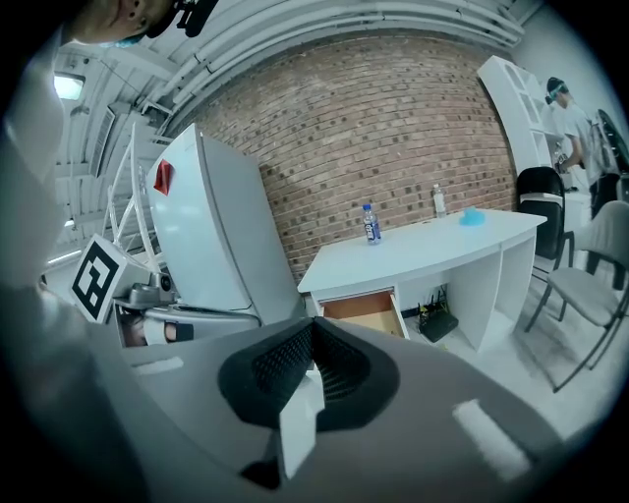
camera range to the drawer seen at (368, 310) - 58.3 cm
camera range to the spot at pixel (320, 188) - 97.7 cm
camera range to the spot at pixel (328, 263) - 68.0 cm
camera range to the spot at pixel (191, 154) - 44.7 cm
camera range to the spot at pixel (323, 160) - 92.7 cm
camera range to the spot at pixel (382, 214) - 94.0 cm
